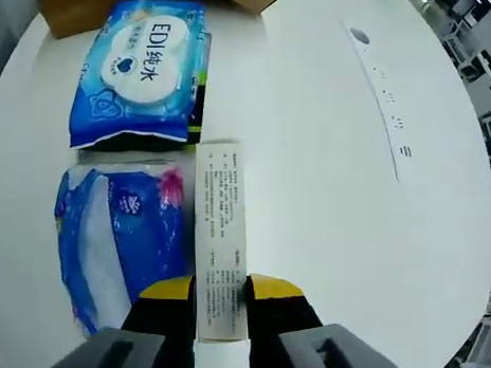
If the socket strip were pushed directly away from the soft blue tissue pack @ (123, 236), would it move to the left or right in the image? -> right
Which way does the socket strip slide in the picture if it's pulled toward the blue wipes pack @ (141, 66), right or left? -> left
Pushed sideways the long way to the frame's border, which border does the blue wipes pack @ (141, 66) hit, left or right? -> right
